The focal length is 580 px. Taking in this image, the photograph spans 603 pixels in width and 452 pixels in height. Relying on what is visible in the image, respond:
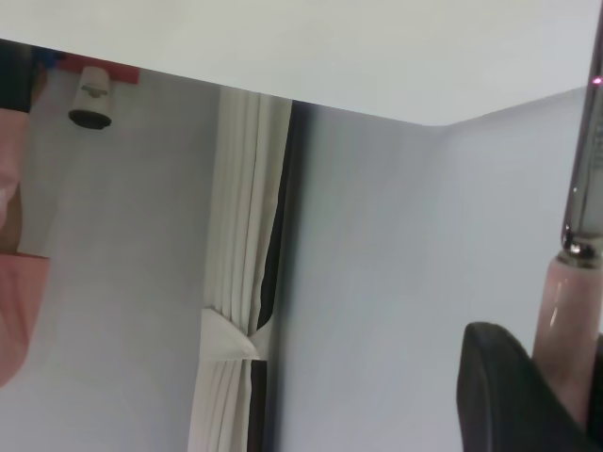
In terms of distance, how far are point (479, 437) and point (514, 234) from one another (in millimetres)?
422

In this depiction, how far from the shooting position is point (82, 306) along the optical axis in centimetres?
114.8

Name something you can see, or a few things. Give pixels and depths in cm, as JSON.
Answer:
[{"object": "white ceiling", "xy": [330, 47], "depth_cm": 45.4}, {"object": "gathered curtain", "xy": [240, 264], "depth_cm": 109.5}]

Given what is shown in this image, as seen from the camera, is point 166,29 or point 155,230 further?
point 155,230

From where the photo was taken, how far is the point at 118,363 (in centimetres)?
116.5

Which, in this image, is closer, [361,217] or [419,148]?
[419,148]

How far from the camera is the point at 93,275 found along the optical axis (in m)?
1.156

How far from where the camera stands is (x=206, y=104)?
1.222 m

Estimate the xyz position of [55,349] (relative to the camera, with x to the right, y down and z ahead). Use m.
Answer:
(-0.492, 0.228, 1.134)

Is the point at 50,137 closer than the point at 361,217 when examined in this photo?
No

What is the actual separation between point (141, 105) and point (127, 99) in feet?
0.097

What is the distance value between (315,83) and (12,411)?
94.6 cm

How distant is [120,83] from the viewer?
1174 mm

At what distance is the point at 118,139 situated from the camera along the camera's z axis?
3.856 feet

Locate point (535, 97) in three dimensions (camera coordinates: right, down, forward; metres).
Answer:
(0.195, -0.116, 0.498)

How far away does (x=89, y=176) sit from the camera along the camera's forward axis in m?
1.159

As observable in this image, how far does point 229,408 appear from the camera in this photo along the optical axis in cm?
108.8

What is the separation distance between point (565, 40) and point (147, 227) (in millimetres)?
946
